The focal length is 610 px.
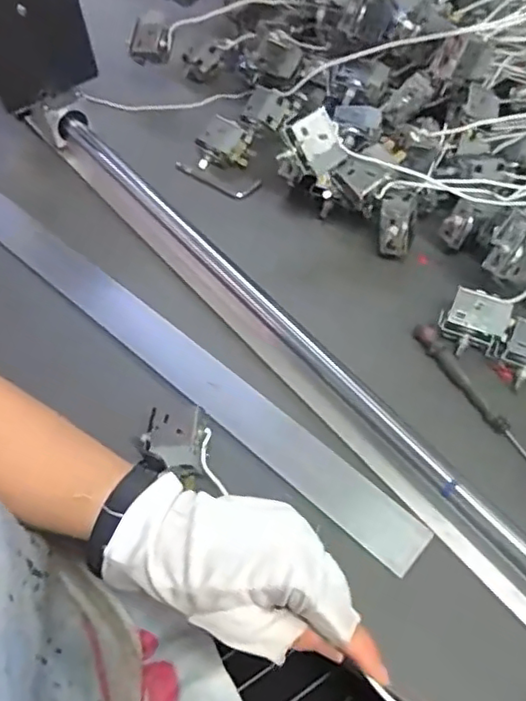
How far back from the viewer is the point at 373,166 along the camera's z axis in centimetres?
49.5

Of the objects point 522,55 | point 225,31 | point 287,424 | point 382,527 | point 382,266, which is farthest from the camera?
point 225,31

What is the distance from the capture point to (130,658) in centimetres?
45.1

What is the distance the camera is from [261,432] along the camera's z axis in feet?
1.412

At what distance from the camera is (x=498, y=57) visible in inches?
23.85

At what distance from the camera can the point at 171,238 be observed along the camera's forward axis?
1.802 ft

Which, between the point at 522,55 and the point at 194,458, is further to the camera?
the point at 522,55

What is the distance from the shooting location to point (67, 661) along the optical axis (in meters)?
0.355

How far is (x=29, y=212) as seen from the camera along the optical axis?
1.901 feet

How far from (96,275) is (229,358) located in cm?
14.5

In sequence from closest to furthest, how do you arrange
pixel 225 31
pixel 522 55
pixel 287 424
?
pixel 287 424, pixel 522 55, pixel 225 31

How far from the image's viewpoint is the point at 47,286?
525 mm

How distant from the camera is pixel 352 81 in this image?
1.875 ft

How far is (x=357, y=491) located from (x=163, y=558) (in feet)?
0.482

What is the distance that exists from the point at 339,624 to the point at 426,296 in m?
0.300

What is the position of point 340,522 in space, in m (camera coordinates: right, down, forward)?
(0.051, 0.113, 0.391)

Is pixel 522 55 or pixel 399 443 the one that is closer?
pixel 399 443

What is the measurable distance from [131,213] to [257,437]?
265 mm

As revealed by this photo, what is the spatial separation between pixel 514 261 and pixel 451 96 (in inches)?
7.79

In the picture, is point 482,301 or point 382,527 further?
point 482,301

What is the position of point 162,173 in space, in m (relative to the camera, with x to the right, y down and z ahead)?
(-0.101, -0.177, 0.619)

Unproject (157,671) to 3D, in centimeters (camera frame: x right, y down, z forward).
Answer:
(-8.1, 24.6, 45.7)

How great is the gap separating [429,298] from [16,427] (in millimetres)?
335
